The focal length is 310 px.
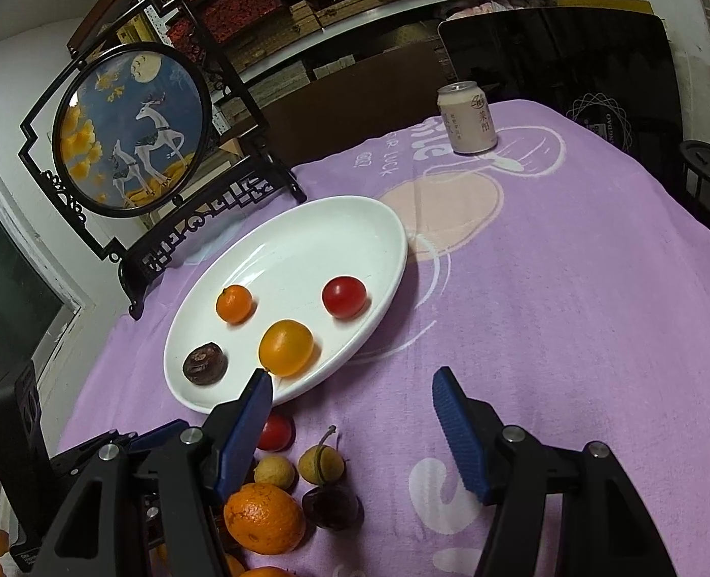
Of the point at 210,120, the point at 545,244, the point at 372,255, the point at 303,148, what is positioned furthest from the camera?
the point at 303,148

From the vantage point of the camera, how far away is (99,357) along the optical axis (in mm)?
443

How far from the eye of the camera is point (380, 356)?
20.6cm

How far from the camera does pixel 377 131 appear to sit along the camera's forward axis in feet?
3.32

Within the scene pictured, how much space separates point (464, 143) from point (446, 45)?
68.5 centimetres

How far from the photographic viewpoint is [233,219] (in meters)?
0.54

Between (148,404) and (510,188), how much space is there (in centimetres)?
44.1

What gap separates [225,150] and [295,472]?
123.6 centimetres

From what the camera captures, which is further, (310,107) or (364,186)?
(310,107)

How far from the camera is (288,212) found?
14.18 inches

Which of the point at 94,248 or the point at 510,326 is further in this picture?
the point at 94,248

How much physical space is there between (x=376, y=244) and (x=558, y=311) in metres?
0.16

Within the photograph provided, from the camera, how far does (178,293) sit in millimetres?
442

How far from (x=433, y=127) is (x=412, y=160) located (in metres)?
0.13

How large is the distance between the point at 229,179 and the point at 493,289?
0.46 m

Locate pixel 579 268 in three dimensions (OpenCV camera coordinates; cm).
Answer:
(15.3, -1.4, 17.2)

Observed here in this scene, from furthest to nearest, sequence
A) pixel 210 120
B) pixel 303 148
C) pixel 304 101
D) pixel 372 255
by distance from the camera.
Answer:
pixel 303 148 > pixel 304 101 > pixel 210 120 > pixel 372 255

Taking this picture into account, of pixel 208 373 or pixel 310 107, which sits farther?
pixel 310 107

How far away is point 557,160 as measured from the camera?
0.26 metres

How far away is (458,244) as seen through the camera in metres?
0.25

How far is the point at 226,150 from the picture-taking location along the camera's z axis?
1.08 metres

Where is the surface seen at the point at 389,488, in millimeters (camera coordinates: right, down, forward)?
(18, 105, 140)

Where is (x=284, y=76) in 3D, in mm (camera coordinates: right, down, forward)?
(-264, -794, 950)
